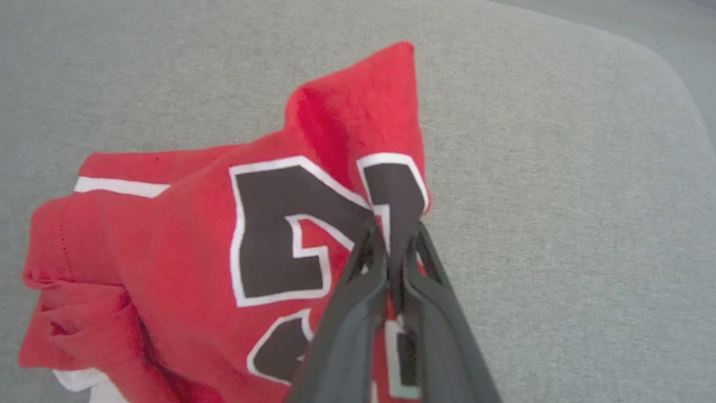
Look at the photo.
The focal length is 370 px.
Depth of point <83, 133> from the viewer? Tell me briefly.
Looks like 23.2 cm.
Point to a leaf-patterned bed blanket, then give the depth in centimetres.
This photo doesn't show any leaf-patterned bed blanket.
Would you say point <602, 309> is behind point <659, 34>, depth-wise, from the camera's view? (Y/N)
N
